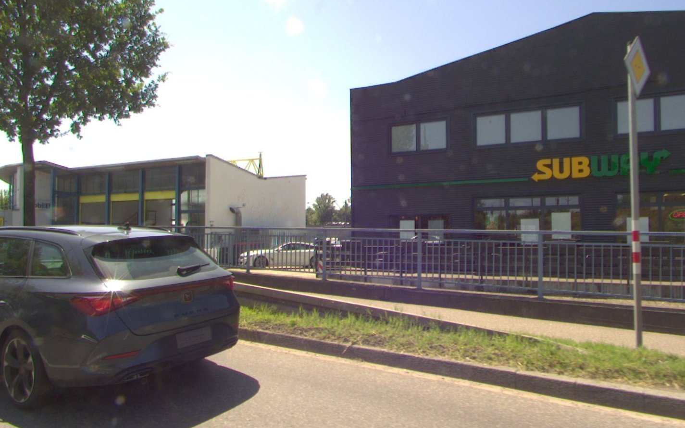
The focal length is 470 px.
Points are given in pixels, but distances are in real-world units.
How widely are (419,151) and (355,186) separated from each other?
2.92 metres

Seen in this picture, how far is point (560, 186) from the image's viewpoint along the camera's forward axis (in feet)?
50.5

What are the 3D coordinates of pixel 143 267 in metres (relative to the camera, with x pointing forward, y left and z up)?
(4.03, 1.66, -0.44)

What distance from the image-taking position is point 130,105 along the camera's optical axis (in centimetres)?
1155

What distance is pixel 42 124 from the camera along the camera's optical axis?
1095 centimetres

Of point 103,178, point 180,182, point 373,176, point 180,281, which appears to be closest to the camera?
point 180,281

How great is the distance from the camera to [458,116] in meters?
17.1

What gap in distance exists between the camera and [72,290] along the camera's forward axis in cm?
359

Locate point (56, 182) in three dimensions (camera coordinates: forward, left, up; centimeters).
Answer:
(3231, 1898, 202)

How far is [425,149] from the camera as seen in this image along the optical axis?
1777 centimetres

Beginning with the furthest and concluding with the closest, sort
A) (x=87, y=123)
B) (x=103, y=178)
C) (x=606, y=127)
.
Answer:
(x=103, y=178), (x=606, y=127), (x=87, y=123)

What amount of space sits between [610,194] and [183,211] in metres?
23.4

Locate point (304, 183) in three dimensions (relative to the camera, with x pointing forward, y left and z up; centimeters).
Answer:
(3768, 295, 234)

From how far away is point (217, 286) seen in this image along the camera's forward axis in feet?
14.1

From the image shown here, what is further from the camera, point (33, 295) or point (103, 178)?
point (103, 178)

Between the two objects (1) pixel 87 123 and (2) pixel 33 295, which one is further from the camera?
(1) pixel 87 123

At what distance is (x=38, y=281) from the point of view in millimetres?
3982

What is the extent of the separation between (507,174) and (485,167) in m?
0.80

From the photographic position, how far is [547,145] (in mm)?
15598

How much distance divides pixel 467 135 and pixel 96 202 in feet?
98.5

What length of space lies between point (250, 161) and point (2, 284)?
97.0 ft

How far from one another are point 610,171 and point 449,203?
5325 mm

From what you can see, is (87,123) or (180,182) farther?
(180,182)
